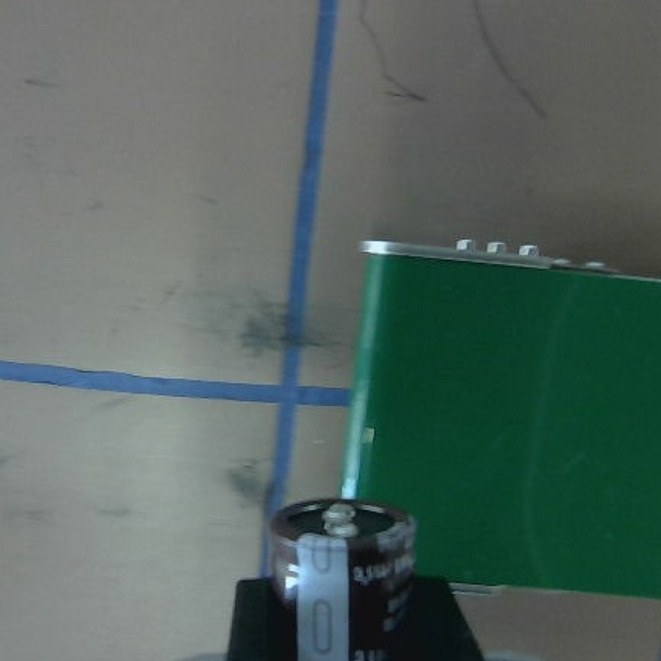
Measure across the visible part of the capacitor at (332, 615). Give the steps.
Real size ≈ 2.4 cm
Edges: (281, 615), (405, 615)
Size in pixels = 405 - 281 = 124 px
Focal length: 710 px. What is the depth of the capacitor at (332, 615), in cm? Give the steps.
Distance = focal length · real size / size in pixels = 710 · 2.4 / 124 = 13.7 cm
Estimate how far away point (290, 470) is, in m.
0.401
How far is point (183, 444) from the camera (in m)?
0.399
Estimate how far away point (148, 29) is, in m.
0.371
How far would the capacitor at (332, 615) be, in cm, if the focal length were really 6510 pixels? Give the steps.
Distance = focal length · real size / size in pixels = 6510 · 2.4 / 124 = 126.0 cm
